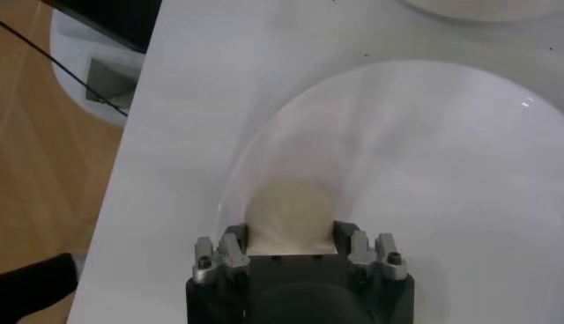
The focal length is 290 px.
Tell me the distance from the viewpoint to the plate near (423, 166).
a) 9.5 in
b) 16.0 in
a
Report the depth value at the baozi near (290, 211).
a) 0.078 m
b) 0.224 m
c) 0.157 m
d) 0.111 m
b
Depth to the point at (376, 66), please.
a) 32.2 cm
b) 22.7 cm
b
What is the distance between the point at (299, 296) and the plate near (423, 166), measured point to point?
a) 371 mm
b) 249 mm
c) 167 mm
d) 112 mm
c
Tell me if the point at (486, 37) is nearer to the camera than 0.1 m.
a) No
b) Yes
a
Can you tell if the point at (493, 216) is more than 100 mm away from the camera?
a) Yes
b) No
a
